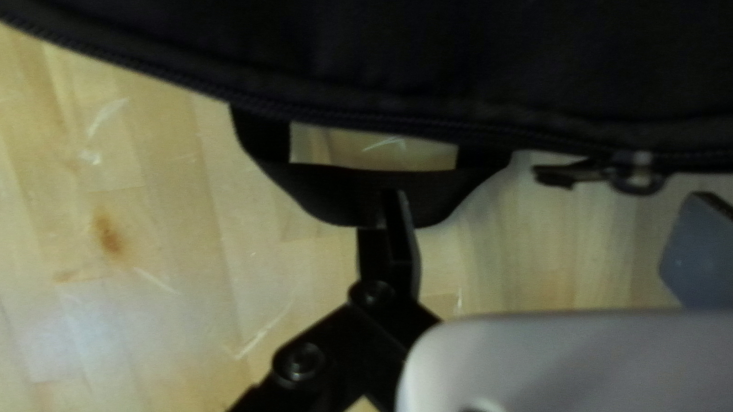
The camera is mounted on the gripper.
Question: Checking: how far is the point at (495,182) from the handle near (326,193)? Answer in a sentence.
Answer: The handle near (326,193) lies at a distance from the point at (495,182) of about 80 mm.

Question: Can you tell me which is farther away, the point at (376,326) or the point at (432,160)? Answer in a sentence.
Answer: Of the two, the point at (376,326) and the point at (432,160), the farther is the point at (432,160).

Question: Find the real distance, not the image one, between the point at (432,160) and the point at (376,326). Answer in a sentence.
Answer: The distance separating the point at (432,160) and the point at (376,326) is roughly 134 mm.

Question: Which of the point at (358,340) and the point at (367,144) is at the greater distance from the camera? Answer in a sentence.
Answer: Between the point at (358,340) and the point at (367,144), the greater distance from the camera belongs to the point at (367,144).

